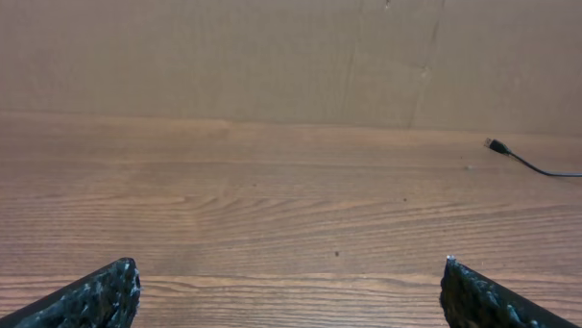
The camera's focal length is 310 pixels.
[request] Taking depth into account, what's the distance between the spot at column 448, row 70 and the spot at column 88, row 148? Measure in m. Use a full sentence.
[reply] The segment joining the spot at column 448, row 70 and the spot at column 88, row 148 has a length of 0.646 m.
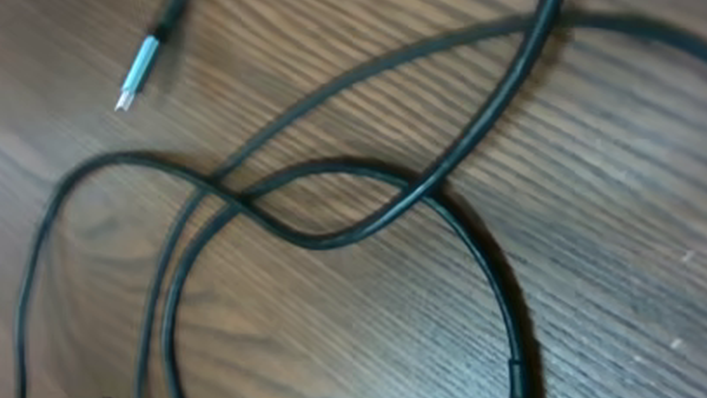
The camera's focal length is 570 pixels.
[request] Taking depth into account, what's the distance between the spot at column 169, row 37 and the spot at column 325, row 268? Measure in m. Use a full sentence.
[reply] The segment joining the spot at column 169, row 37 and the spot at column 325, row 268 has a length of 0.106 m.
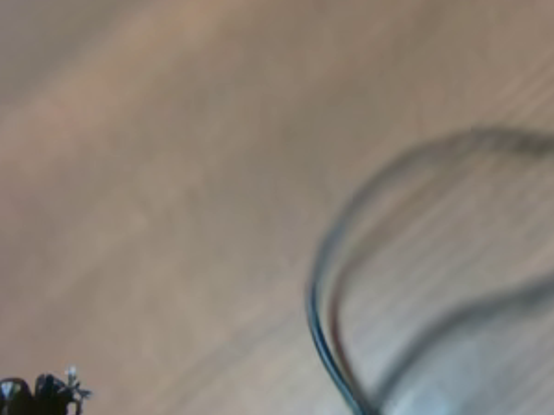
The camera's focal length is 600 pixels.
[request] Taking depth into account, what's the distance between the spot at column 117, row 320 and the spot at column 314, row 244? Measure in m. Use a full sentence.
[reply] The segment joining the spot at column 117, row 320 and the spot at column 314, row 244 has a length of 0.107 m.
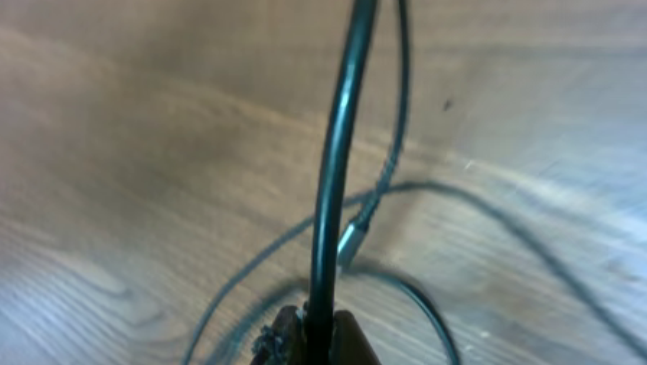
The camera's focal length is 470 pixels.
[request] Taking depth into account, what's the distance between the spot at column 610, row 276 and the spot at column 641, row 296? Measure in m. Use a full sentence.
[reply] The segment joining the spot at column 610, row 276 and the spot at column 641, row 296 has a length of 0.015 m.
